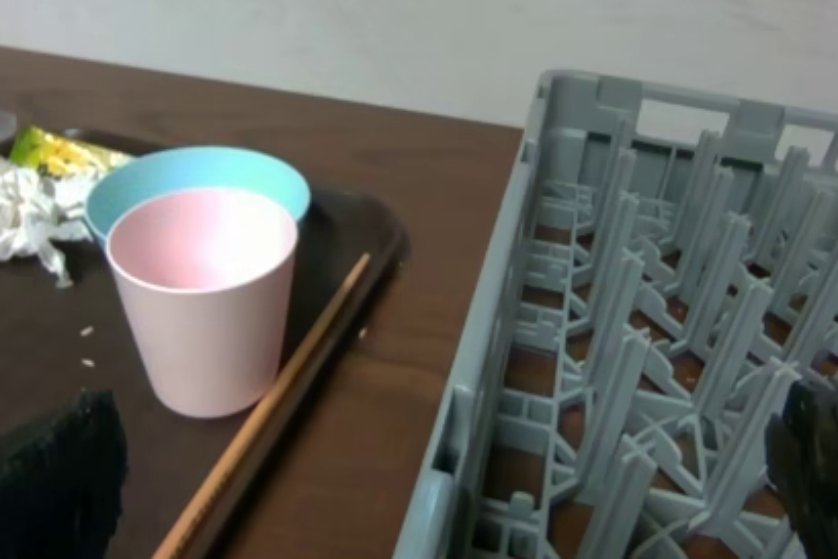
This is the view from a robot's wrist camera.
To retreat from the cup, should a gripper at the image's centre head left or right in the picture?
right
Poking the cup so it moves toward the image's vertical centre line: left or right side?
left
